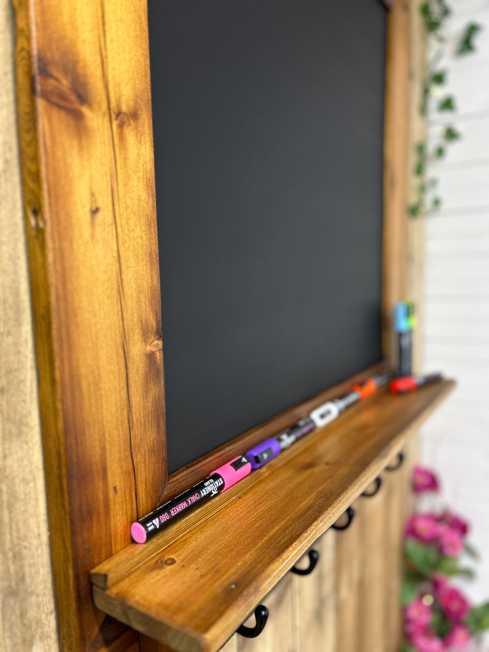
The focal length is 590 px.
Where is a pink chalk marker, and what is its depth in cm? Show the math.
Position in the image: (190, 499)
Edge pixels: (132, 536), (249, 460)
Span in pixels = sqrt((249 - 132)**2 + (536 - 460)**2) = 140 px
Real span ~ 10.3 cm
Depth = focal length * real span / span in pixels = 590 * 10.3 / 140 = 43.4 cm
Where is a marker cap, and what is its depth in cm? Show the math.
Position in the image: (234, 471)
Edge pixels: (223, 479), (248, 459)
Span in pixels = sqrt((248 - 223)**2 + (479 - 459)**2) = 32 px
Real span ~ 2.6 cm
Depth = focal length * real span / span in pixels = 590 * 2.6 / 32 = 47.9 cm
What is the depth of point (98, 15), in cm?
36.2
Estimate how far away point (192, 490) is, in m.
0.439
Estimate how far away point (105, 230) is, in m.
0.372
